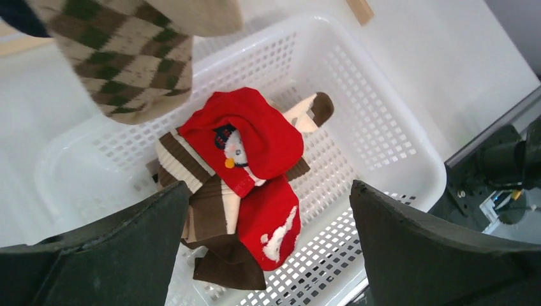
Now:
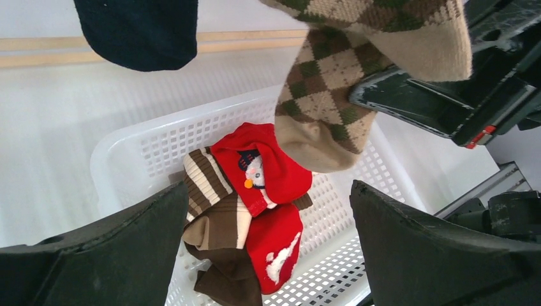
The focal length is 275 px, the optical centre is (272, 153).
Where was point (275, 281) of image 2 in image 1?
[275, 260]
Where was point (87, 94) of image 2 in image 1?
[38, 89]
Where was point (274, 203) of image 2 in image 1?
[261, 180]
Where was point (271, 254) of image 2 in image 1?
[265, 235]
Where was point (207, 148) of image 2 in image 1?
[178, 129]
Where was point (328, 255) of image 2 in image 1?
[334, 220]
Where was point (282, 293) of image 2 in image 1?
[286, 267]
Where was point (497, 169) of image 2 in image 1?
[537, 84]
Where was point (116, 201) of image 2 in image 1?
[74, 214]
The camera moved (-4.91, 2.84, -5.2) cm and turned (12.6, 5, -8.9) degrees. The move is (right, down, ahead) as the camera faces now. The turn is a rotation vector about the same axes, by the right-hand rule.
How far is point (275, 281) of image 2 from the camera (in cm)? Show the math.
In image 1: (275, 260)
Lens distortion: small
With the camera's turn undone = (275, 260) rotated by (-12.6, -5, 8.9) degrees = (226, 335)
Shift in y = 335 - 281 = 54 px
Pixels from centre = 335 - 153 = 182 px
Depth = (focal length * move down - pixels from centre * move ahead) / shift = (275 * 2.84 - 182 * (-5.2)) / 54 = (781 - (-946.4)) / 54 = 1727.4 / 54 = 32.0 cm
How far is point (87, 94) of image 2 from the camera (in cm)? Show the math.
In image 1: (38, 89)
Lens distortion: small
With the camera's turn undone = (38, 89) rotated by (-12.6, -5, 8.9) degrees = (14, 110)
Shift in x = 14 - 87 = -73 px
Pixels from centre = 14 - 272 = -258 px
Depth = (focal length * move right - pixels from centre * move ahead) / shift = (275 * (-4.91) - (-258) * (-5.2)) / (-73) = (-1350.25 - 1341.6) / (-73) = -2691.85 / (-73) = 36.9 cm
